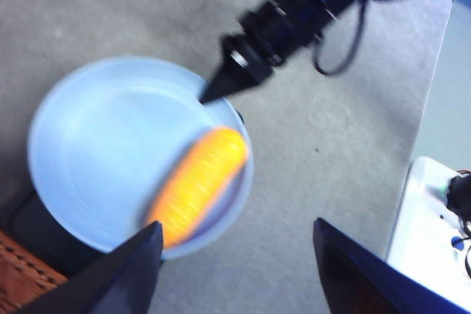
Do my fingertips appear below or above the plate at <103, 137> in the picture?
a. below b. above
a
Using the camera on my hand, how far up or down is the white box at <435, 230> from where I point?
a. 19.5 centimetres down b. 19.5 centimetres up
a
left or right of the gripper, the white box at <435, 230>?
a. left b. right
b
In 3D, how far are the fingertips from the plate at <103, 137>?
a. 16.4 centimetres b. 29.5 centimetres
b
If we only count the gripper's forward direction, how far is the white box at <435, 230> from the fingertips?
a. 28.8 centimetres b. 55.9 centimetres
a
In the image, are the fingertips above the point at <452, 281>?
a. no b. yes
b
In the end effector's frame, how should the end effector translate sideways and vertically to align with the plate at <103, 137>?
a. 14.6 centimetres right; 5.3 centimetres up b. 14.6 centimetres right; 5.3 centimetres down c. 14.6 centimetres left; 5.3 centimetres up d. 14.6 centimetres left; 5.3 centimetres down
d
